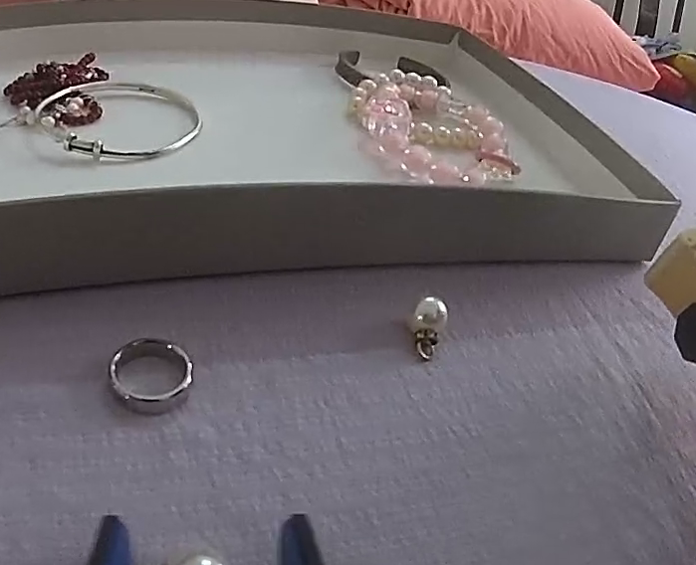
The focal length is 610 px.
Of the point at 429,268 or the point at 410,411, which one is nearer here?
the point at 410,411

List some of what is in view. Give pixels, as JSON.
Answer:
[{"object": "dark cuff", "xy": [393, 67]}, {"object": "silver bangle", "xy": [124, 136]}, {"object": "silver ring", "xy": [151, 377]}]

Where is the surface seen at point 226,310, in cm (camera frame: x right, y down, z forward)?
(-3.5, 0.8, 17.5)

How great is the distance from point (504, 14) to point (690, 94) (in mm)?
1270

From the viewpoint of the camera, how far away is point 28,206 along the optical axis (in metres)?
0.140

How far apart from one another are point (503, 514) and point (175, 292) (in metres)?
0.111

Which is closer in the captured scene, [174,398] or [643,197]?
[174,398]

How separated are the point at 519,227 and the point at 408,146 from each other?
0.068 meters

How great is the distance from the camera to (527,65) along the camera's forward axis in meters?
0.492

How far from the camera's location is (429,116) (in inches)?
12.09

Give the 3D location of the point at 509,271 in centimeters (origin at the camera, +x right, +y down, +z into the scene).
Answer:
(6.2, -0.6, 22.9)

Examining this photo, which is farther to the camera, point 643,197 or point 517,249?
point 643,197

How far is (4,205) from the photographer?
0.137 m

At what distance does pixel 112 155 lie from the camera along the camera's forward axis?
0.721 ft

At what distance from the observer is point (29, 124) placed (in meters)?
0.232

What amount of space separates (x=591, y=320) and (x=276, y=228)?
12.6cm

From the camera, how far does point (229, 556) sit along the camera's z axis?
0.119 meters

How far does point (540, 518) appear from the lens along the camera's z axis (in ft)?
0.486
